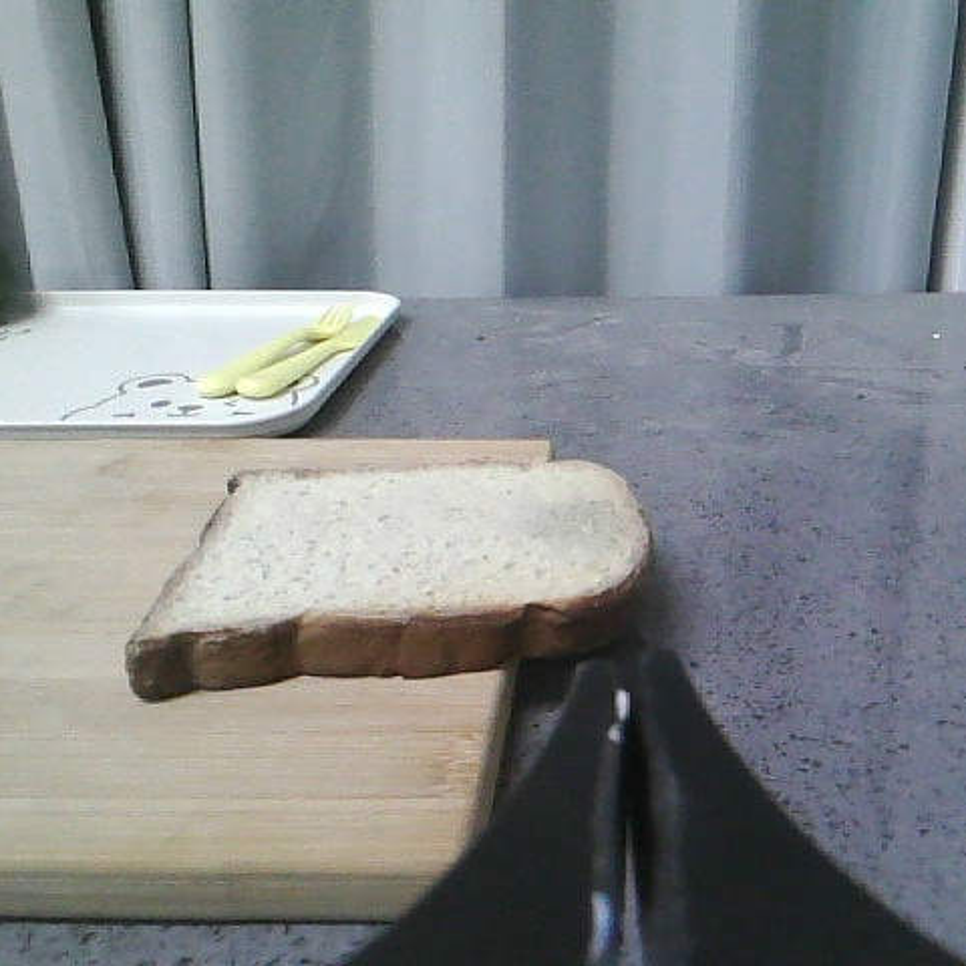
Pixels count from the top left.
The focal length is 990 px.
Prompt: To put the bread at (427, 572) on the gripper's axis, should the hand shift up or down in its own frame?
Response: down

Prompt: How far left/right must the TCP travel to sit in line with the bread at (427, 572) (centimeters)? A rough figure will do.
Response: 6 cm left

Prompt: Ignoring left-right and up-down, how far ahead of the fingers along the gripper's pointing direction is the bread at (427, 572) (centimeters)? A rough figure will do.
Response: 15 cm

